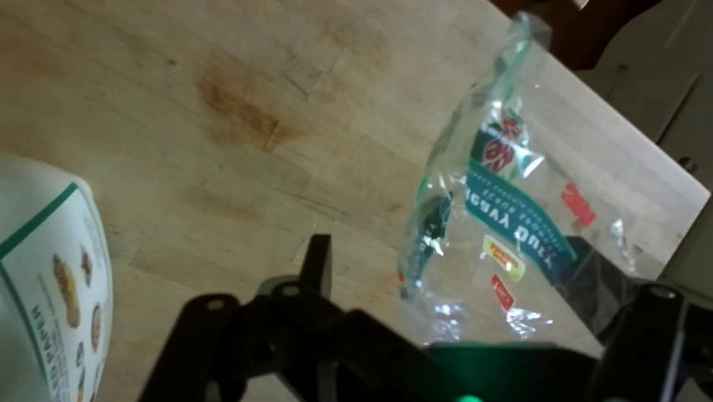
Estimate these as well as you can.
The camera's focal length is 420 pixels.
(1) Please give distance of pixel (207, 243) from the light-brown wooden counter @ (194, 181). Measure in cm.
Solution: 4.8
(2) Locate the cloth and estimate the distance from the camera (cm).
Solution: Can't see any cloth.
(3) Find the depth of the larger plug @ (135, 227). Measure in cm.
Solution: Not visible.
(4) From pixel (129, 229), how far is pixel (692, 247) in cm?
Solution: 96.5
